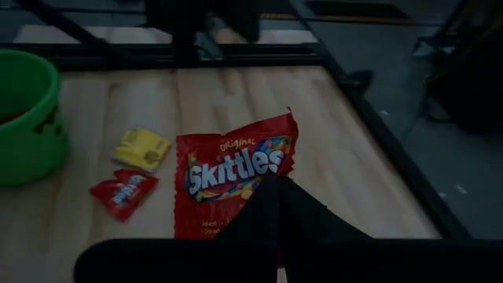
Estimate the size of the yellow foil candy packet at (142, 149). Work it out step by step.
True size ≈ 7.4 cm
Edges: (121, 140), (162, 158)
Size in the image = √((162 − 121)² + (158 − 140)²) = 45 px
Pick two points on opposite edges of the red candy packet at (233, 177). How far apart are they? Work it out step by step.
True size ≈ 5.6 cm
Edges: (176, 190), (291, 166)
Size in the image = √((291 − 176)² + (190 − 166)²) = 117 px
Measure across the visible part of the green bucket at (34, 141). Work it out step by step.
True size ≈ 17.1 cm
Edges: (34, 55), (34, 180)
Size in the image = 180 − 55 = 125 px
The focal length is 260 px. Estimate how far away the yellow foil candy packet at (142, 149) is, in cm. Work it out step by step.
Depth = focal length × true size ÷ size in the image = 260 × 7.4 ÷ 45 = 42.8 cm
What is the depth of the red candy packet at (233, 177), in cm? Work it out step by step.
Depth = focal length × true size ÷ size in the image = 260 × 5.6 ÷ 117 = 12.4 cm
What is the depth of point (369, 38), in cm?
281.0
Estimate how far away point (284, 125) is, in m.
0.12
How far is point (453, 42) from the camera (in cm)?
264.7
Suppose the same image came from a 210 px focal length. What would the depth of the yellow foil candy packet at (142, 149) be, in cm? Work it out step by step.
Depth = focal length × true size ÷ size in the image = 210 × 7.4 ÷ 45 = 34.5 cm
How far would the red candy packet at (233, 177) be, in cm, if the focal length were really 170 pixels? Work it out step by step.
Depth = focal length × true size ÷ size in the image = 170 × 5.6 ÷ 117 = 8.1 cm
